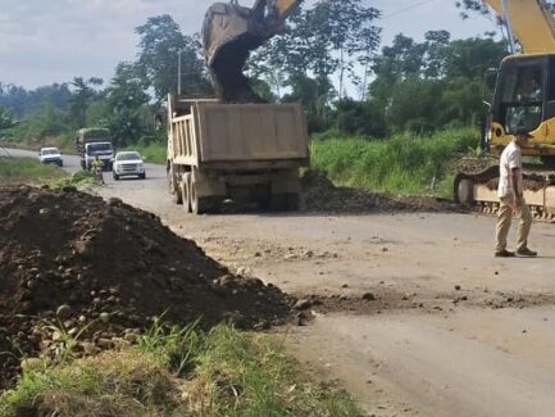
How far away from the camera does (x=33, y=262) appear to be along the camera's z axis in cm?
733

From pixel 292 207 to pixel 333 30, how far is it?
4790 cm

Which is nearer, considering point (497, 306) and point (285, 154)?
point (497, 306)

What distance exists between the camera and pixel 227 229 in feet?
52.1

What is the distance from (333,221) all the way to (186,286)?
944 cm

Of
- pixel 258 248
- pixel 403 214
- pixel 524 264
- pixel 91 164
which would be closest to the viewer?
pixel 524 264

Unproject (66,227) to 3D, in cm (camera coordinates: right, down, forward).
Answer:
(-177, 16, 797)

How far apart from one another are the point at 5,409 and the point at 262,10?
56.3 feet

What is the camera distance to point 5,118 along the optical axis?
113ft

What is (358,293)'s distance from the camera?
890cm

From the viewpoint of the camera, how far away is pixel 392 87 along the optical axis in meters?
52.2

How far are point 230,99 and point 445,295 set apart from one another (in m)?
12.9

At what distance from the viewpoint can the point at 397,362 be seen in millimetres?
6365

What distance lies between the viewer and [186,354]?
579 cm

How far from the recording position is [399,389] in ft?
18.8

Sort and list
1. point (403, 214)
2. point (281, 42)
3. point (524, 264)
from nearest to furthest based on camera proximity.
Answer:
point (524, 264) < point (403, 214) < point (281, 42)

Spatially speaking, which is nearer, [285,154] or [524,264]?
[524,264]

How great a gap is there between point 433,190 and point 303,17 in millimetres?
42578

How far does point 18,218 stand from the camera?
792 centimetres

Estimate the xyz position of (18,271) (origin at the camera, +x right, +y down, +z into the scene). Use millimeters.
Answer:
(-1946, 471, 7172)

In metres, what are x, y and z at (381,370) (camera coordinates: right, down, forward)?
(0.69, 1.07, 6.17)

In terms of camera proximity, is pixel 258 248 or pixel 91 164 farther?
pixel 91 164

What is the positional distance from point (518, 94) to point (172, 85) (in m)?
63.2
